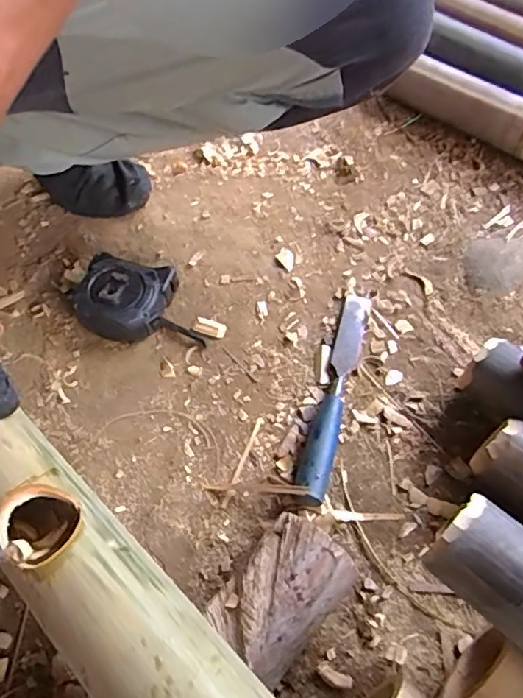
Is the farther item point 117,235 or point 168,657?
point 117,235

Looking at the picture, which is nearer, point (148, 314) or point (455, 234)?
point (148, 314)

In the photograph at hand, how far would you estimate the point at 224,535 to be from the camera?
1.431ft

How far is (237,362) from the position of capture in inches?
20.72

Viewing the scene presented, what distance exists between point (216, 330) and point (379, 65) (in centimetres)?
26.0

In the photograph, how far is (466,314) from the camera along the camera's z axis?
0.556 m

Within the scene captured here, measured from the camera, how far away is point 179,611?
1.027ft

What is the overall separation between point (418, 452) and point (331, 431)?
0.269ft

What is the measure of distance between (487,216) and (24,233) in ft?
1.694

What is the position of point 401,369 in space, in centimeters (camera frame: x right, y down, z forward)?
(13.4, 2.1, 52.3)

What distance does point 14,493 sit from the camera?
1.161ft

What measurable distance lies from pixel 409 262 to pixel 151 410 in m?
0.317

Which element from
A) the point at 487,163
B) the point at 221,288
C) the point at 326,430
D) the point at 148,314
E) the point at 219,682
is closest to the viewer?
the point at 219,682

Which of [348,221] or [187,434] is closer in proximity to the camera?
[187,434]

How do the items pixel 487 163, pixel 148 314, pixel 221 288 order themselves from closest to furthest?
1. pixel 148 314
2. pixel 221 288
3. pixel 487 163

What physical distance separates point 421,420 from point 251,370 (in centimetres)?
16.4

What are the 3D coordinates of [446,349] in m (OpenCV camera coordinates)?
(0.181, 0.002, 0.537)

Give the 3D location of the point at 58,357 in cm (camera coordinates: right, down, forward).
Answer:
(-19.6, 0.9, 52.7)

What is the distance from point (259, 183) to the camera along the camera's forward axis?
65.6cm

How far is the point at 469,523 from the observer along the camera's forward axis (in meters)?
0.311

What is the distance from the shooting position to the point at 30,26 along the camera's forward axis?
0.321 meters

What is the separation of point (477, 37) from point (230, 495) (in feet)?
2.091

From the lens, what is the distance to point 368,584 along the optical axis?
0.417m
